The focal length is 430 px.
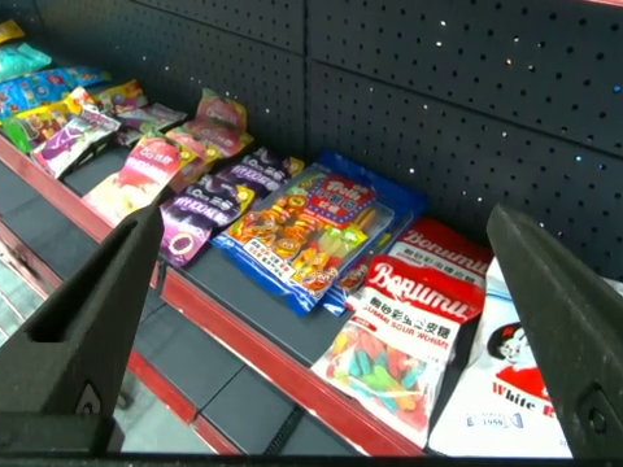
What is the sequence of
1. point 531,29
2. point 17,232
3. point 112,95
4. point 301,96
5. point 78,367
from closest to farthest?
point 78,367, point 531,29, point 301,96, point 112,95, point 17,232

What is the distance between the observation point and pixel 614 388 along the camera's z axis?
2.92 inches

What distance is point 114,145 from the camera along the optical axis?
744mm

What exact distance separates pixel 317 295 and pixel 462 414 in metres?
0.183

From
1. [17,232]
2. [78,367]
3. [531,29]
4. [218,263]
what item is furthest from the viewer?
[17,232]

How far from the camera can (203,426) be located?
833 millimetres

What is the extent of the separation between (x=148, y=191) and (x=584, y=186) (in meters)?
0.556

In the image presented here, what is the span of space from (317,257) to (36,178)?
52.2cm

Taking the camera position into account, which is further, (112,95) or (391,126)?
(112,95)

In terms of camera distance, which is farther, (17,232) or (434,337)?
(17,232)

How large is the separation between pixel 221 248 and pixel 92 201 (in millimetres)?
249

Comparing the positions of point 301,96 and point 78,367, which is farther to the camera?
point 301,96

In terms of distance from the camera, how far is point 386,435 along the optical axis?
411 mm

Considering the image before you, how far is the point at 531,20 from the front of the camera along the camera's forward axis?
421 mm

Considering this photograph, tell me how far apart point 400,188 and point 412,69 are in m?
0.158

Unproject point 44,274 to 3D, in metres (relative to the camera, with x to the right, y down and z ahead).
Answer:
(-0.709, 0.110, 1.102)

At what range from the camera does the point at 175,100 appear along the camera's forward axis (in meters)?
0.849

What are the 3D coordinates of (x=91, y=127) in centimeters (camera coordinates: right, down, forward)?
(-38.0, -18.3, 72.0)

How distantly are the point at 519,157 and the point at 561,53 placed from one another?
11.7 centimetres

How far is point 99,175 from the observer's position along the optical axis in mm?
687

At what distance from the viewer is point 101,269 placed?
0.093 m

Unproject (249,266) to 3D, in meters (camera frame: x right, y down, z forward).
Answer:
(-0.074, 0.041, 0.515)

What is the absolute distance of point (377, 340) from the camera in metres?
0.446
